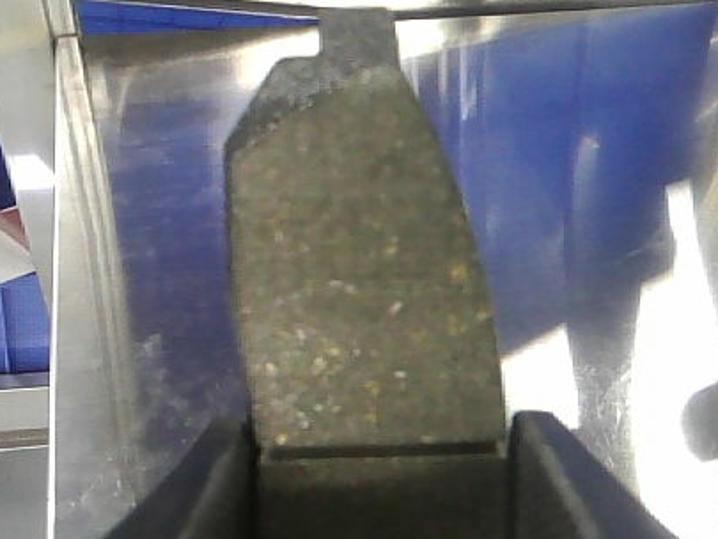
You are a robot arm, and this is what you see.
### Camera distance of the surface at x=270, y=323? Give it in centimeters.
10.7 centimeters

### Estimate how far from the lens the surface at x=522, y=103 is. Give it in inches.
22.0 inches

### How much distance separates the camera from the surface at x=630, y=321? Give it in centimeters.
42.9 centimeters

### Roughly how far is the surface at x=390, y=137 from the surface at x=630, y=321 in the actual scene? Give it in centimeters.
34.7 centimeters

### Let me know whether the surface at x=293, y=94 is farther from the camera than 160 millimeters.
nope

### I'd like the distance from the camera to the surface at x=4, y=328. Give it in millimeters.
850 millimeters

